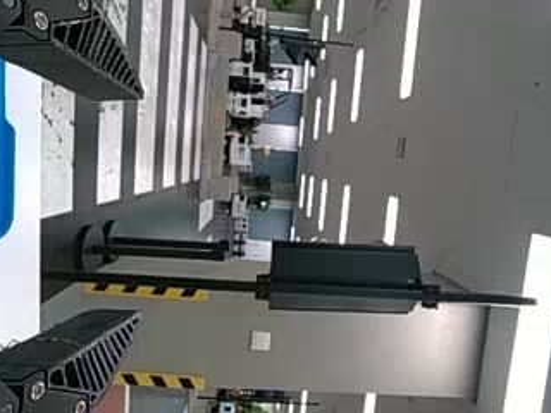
Operator: does the spot at <143, 42> sit closer to the lens than the spot at <434, 384> does
Robot: no
Operator: Please identify which of the spot at <181, 334> and the spot at <260, 90> is nearest the camera.
Robot: spot at <181, 334>
Operator: What's the 3D distance the spot at <143, 42> to the spot at <260, 90> (centimetres)?
Robot: 701
Operator: Which lies at a shorter distance from the camera: the spot at <479, 281> or the spot at <61, 191>?
Robot: spot at <61, 191>
